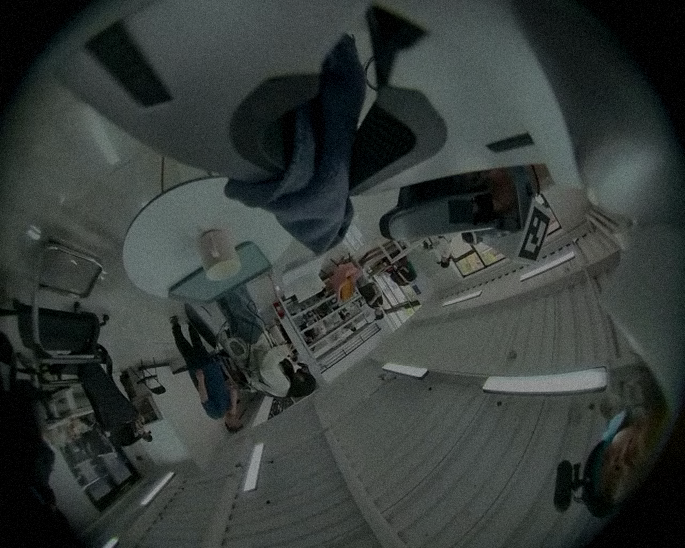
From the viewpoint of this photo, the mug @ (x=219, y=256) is 0.29 m away.
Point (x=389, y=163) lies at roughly 0.06 m from the camera.
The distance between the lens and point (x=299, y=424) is 2.71 m.
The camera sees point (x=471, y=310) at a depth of 2.98 m.
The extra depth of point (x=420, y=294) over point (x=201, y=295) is 3.86 m.
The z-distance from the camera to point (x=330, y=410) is 2.76 m.
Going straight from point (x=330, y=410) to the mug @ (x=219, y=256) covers 3.74 m.
